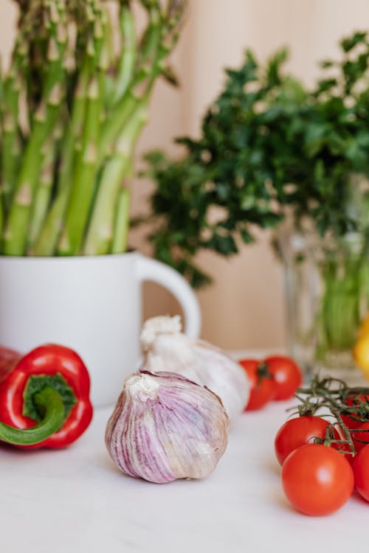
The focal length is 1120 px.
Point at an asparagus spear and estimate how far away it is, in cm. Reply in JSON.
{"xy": [113, 186], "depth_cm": 66.8}
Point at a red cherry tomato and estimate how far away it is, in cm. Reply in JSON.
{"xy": [316, 479], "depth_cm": 49.7}
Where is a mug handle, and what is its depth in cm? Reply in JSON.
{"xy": [175, 288], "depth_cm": 69.5}
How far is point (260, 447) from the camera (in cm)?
59.6
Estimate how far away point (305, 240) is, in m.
0.750
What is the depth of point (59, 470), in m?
0.561
